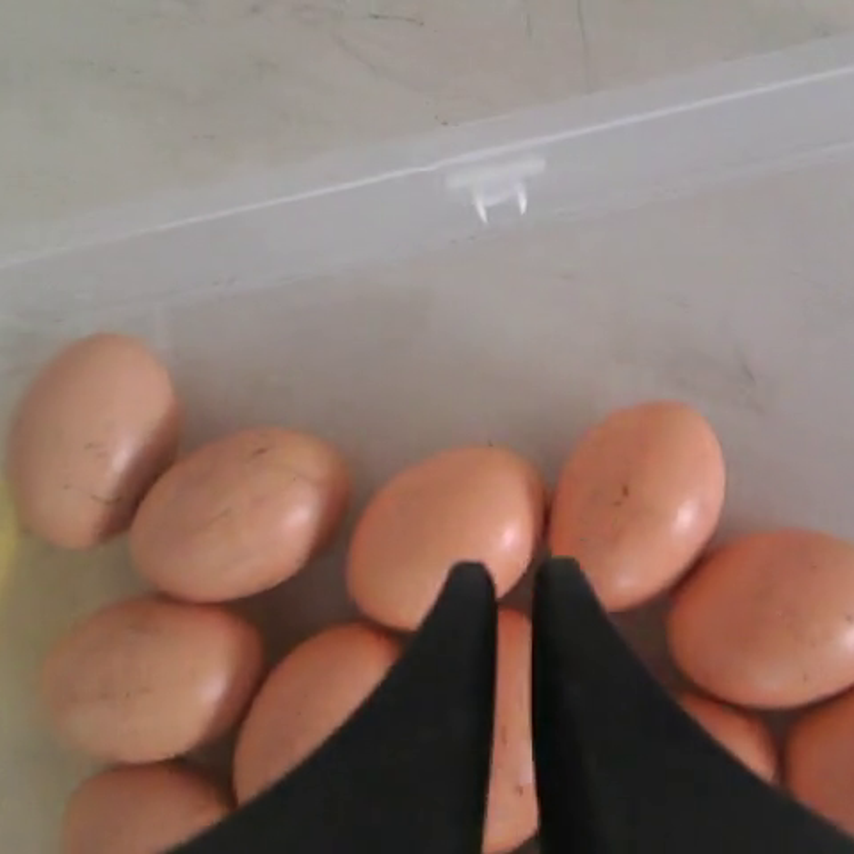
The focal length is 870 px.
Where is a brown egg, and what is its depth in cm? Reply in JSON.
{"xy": [93, 435], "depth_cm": 23.0}
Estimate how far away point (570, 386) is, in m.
0.271
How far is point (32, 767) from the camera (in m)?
0.267
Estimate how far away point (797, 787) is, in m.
0.219
